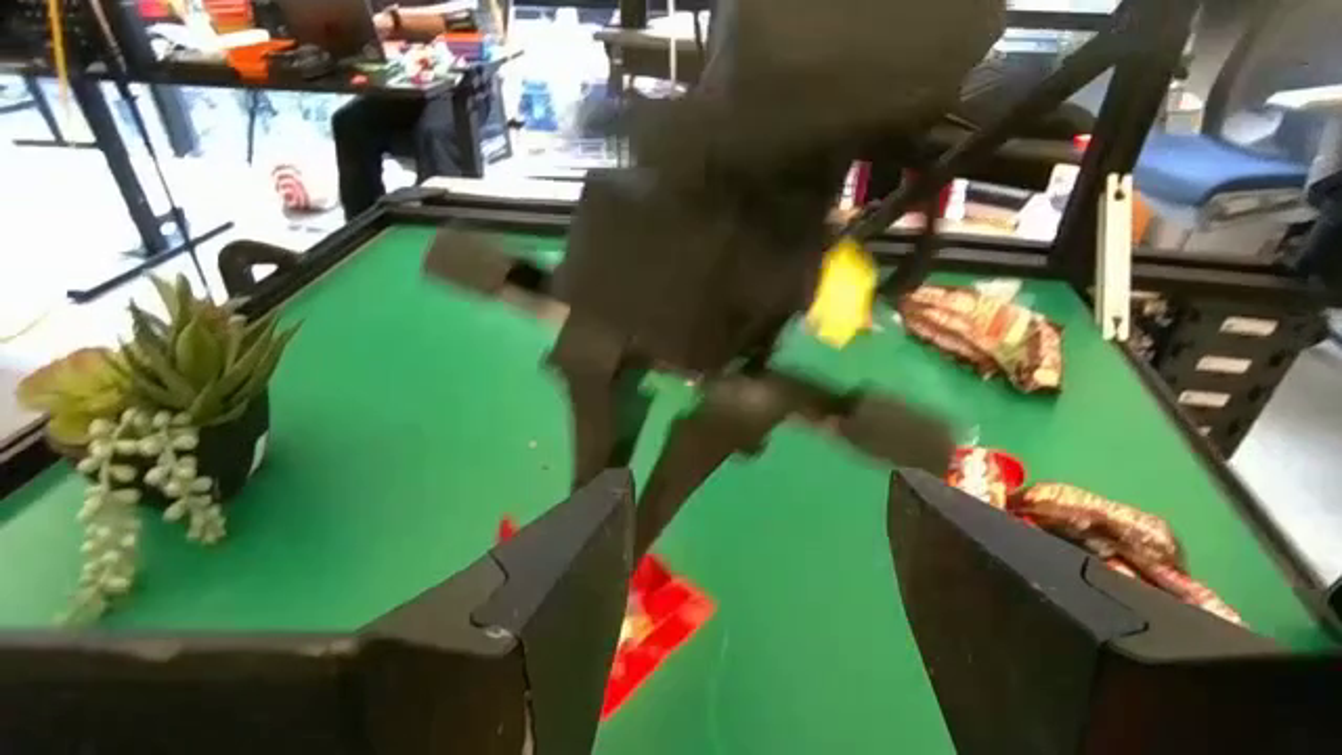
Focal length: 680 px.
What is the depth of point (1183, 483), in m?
0.423
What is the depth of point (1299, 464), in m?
1.766
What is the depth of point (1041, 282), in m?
0.662
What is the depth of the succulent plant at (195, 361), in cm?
36.7
